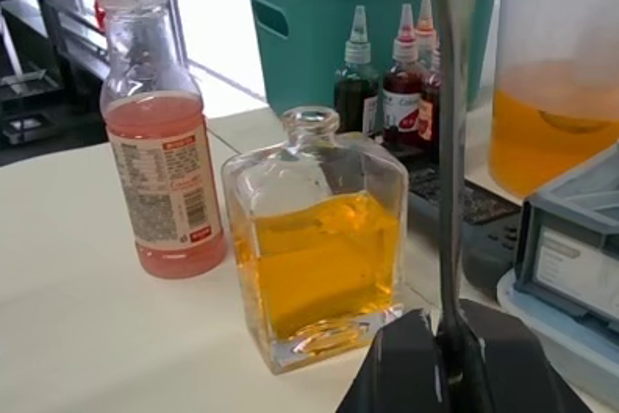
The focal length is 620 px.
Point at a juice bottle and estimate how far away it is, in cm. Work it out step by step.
Pixel: (150, 99)
Edges: (109, 133), (203, 110)
Size in pixels = sqrt((203 - 109)**2 + (133 - 110)**2) = 97 px
Actual size ~ 5.9 cm
Distance = focal length * actual size / size in pixels = 620 * 5.9 / 97 = 37.7 cm
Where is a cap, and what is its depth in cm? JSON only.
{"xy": [358, 46], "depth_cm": 50.8}
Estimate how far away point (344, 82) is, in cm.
52.2
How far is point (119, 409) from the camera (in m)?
0.33
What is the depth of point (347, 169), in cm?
32.5
